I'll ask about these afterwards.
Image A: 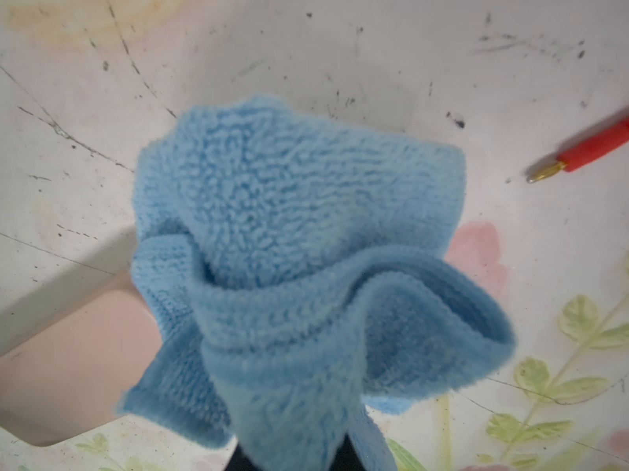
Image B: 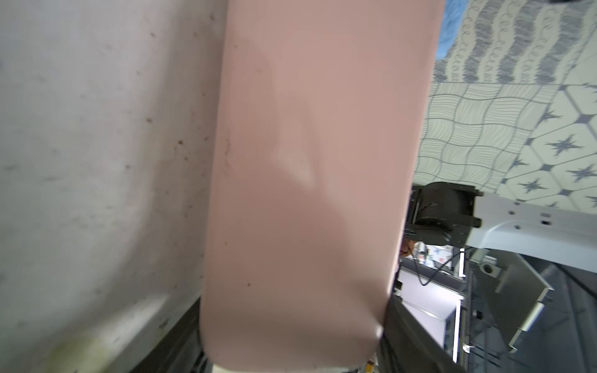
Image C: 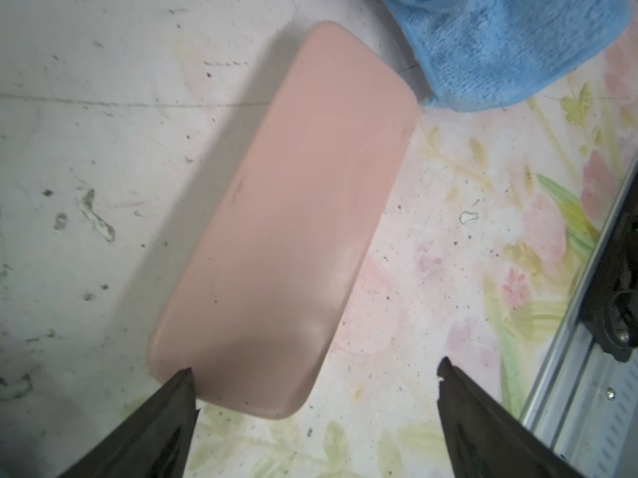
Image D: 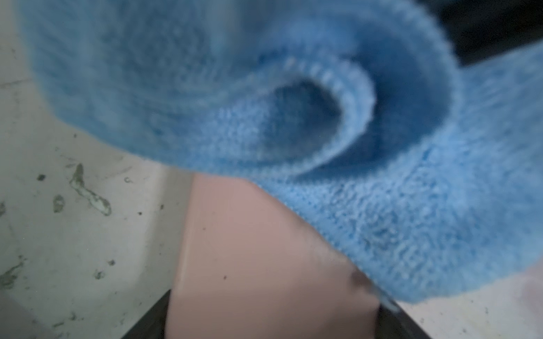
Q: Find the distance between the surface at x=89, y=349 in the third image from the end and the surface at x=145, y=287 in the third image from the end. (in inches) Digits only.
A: 0.8
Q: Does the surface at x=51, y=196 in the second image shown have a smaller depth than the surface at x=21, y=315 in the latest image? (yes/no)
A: Yes.
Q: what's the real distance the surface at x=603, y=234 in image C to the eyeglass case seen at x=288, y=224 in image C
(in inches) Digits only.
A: 12.5
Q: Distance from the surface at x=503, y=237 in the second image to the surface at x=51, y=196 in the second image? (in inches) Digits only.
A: 16.4
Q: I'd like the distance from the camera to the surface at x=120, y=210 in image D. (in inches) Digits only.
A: 3.8
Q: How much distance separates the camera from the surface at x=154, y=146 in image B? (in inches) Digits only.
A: 2.6
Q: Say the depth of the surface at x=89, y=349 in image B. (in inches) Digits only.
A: 2.5
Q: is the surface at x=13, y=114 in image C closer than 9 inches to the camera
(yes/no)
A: Yes.
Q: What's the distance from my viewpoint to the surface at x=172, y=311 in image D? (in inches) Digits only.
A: 2.9
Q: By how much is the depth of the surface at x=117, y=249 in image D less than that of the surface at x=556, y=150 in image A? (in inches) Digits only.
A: 1.2
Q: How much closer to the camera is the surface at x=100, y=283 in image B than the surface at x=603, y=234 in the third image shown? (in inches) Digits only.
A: 7.6
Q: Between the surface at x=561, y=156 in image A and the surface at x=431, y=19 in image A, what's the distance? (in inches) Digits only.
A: 3.2
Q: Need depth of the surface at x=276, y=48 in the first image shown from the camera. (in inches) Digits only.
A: 4.1
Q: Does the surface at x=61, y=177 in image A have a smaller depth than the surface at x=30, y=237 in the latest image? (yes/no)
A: No.
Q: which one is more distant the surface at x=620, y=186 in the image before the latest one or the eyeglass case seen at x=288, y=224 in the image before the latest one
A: surface at x=620, y=186 in the image before the latest one
